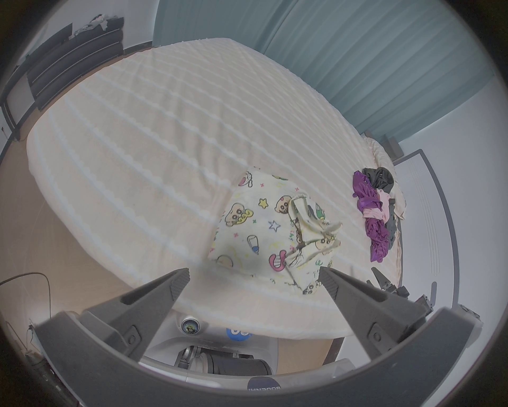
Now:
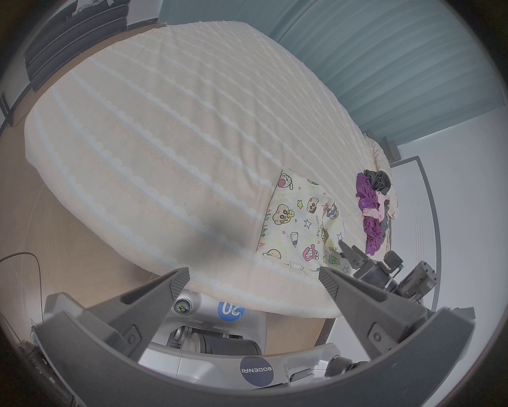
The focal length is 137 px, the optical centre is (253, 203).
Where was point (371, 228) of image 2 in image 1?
[375, 231]
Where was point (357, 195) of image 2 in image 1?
[354, 195]
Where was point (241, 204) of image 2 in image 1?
[192, 206]
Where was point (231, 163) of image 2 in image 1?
[186, 164]
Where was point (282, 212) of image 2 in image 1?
[236, 212]
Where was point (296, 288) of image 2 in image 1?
[268, 305]
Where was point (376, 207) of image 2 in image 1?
[378, 207]
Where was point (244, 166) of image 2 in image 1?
[200, 166]
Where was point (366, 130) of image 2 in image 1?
[364, 130]
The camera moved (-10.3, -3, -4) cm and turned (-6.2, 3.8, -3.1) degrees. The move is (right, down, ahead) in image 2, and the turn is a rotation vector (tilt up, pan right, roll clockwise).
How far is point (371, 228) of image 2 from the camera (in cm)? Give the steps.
Same point in image 1: (375, 231)
Lens distortion: too large to triangulate
Estimated depth ≈ 55.8 cm
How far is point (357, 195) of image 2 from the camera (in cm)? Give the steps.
Same point in image 1: (354, 195)
Lens distortion: too large to triangulate
Estimated depth ≈ 57.0 cm
